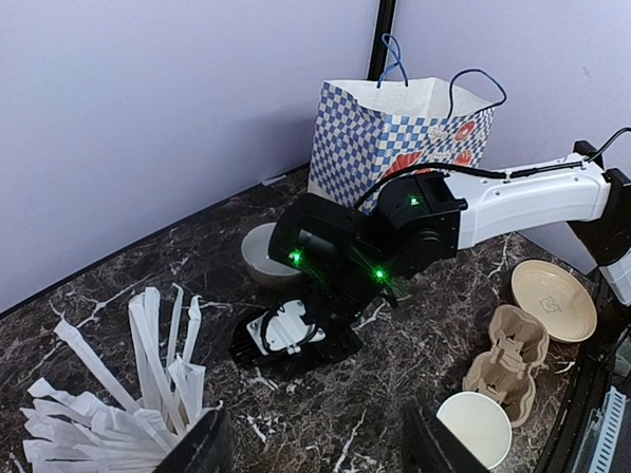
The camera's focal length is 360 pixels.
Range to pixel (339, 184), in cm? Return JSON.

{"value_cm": 55.4}

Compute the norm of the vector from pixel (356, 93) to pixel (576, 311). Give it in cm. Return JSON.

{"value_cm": 57.5}

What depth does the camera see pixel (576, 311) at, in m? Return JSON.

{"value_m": 0.564}

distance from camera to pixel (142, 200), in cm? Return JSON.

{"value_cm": 59.9}

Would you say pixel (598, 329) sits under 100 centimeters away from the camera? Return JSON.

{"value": true}

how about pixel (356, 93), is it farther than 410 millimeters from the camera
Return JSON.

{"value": true}

